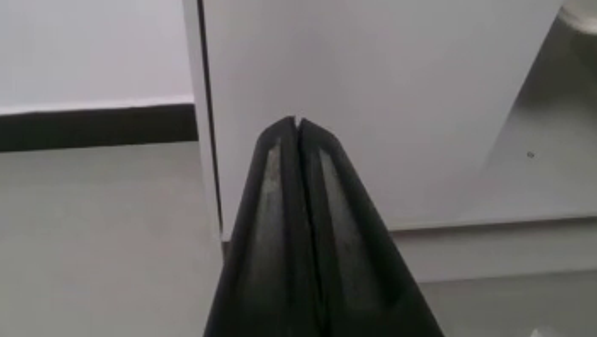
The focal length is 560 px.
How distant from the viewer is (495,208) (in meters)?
0.52

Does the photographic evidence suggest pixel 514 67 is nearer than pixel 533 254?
Yes

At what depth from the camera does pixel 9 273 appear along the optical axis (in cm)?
57.2

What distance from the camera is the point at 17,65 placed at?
0.58 metres

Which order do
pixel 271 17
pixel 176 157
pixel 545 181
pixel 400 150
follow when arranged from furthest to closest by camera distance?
1. pixel 176 157
2. pixel 545 181
3. pixel 400 150
4. pixel 271 17

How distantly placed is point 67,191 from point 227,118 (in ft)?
1.19

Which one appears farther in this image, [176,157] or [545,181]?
[176,157]

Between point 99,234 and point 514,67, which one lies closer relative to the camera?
point 514,67

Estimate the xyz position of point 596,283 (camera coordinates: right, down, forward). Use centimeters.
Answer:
(32.4, 12.6, 63.5)

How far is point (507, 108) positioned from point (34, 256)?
495 millimetres

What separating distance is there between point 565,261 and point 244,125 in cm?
44.7

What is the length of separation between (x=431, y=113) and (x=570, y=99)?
0.975 ft

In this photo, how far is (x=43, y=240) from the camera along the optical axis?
0.60 metres

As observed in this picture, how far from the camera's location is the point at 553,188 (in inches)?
21.32

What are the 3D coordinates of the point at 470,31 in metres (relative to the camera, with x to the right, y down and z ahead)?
(0.098, -0.080, 0.330)

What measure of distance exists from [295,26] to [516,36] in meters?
0.13

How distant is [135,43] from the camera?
581 millimetres

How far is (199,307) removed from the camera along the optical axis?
571mm

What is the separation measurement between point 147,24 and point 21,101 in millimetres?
186

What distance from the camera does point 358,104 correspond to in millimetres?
365

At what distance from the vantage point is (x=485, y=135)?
16.02 inches

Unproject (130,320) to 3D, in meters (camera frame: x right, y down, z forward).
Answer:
(-0.175, 0.157, 0.556)

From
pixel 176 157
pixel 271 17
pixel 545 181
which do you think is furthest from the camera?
pixel 176 157
